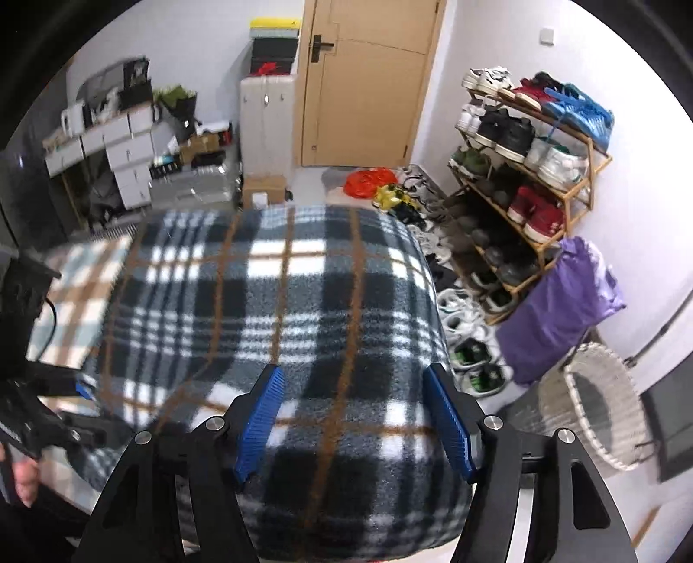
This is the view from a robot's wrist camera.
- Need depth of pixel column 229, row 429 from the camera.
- 0.068 m.
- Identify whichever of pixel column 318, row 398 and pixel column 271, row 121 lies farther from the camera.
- Pixel column 271, row 121.
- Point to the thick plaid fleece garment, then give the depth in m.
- column 276, row 329, 0.133 m
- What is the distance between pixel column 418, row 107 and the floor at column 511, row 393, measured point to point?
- 1.997 m.
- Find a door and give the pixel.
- column 367, row 82
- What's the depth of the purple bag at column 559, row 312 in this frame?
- 0.594 m.
